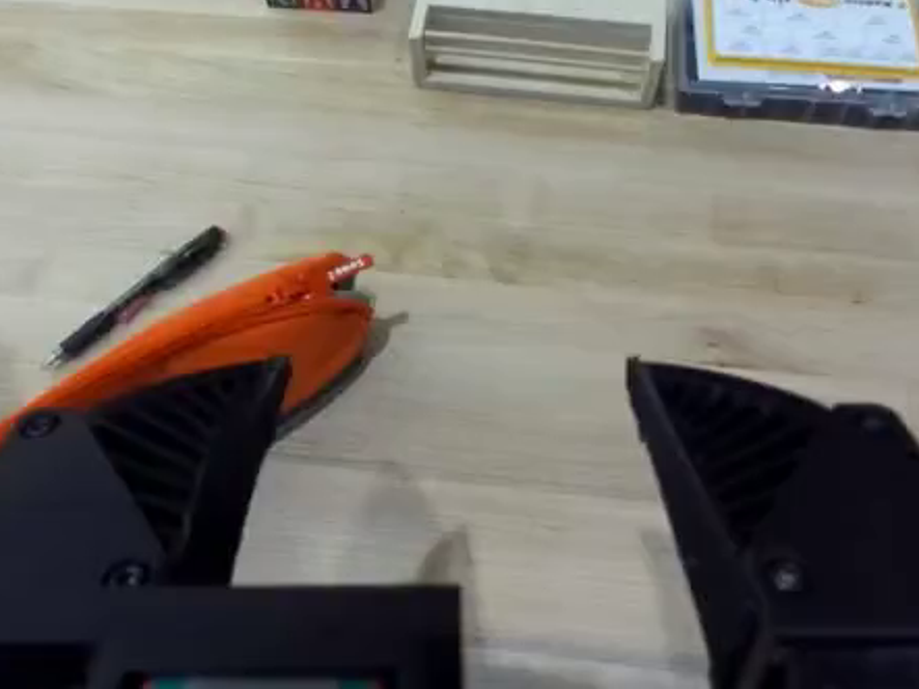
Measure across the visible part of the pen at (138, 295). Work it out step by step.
Physical span ≈ 14.2 cm
Edge pixels: (44, 365), (222, 233)
Apparent span = sqrt((222 - 44)^2 + (365 - 233)^2) = 222 px
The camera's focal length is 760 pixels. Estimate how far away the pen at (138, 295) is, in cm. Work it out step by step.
Depth = focal length * physical span / apparent span = 760 * 14.2 / 222 = 48.6 cm
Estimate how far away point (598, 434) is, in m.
0.467
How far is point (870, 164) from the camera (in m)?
0.552
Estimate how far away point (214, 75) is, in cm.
60.4
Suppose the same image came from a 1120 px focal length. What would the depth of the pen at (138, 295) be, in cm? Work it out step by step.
Depth = focal length * physical span / apparent span = 1120 * 14.2 / 222 = 71.6 cm
